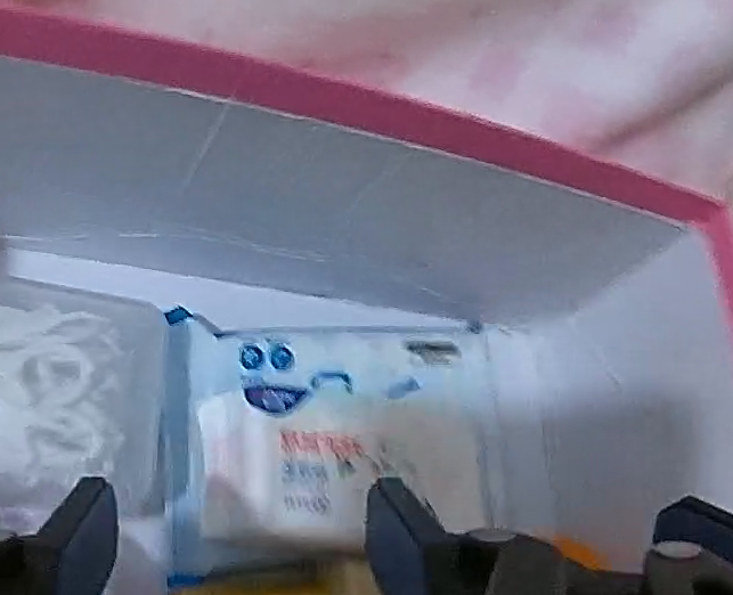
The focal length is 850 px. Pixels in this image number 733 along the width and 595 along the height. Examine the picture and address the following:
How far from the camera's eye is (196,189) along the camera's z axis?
22.8 centimetres

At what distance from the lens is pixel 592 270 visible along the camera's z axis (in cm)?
28.6

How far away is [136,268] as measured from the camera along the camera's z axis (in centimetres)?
26.7

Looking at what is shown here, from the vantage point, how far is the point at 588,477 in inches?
11.59

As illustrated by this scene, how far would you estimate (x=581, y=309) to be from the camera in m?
0.31

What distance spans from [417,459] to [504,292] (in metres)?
0.08

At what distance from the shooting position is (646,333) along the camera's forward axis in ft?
0.92

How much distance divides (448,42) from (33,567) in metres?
0.18

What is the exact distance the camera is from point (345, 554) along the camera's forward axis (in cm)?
23.1

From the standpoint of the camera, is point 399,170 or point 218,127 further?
point 399,170

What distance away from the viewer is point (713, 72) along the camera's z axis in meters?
0.25

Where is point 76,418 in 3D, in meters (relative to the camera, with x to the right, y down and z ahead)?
(-0.076, 0.032, 0.214)

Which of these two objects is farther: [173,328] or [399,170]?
[173,328]

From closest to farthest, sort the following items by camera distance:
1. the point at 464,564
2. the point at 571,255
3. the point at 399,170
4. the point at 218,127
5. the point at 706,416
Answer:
the point at 464,564 → the point at 218,127 → the point at 399,170 → the point at 706,416 → the point at 571,255

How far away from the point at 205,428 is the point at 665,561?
16.4 centimetres

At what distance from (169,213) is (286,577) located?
0.11 meters

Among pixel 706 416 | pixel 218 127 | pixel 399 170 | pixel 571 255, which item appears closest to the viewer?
pixel 218 127

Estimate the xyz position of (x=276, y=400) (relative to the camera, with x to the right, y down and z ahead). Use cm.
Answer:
(-2.5, 2.9, 23.8)

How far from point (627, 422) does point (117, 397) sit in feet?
0.56

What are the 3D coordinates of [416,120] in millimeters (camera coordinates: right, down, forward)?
(13, -44, 210)

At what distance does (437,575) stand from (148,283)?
0.18m

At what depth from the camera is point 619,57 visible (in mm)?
241

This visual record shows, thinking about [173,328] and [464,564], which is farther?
[173,328]
